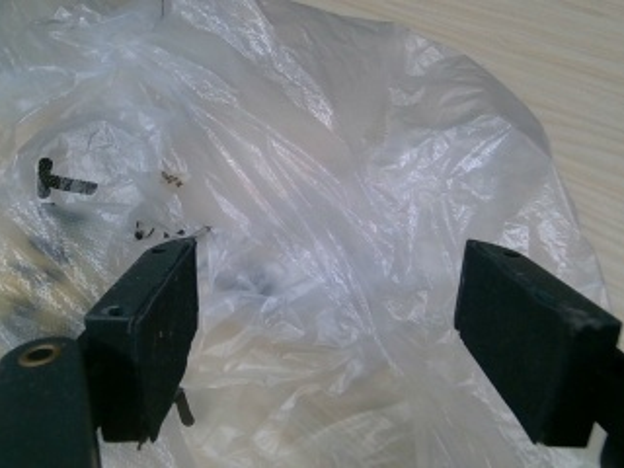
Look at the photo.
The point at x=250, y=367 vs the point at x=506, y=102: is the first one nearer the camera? Yes.
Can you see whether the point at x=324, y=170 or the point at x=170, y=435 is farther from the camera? point at x=324, y=170
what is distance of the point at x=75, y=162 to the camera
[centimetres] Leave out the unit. 18.6
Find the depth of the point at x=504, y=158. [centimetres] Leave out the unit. 17.8
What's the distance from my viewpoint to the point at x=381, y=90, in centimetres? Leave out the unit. 22.5
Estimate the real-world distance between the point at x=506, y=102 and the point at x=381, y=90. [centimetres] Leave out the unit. 6.1
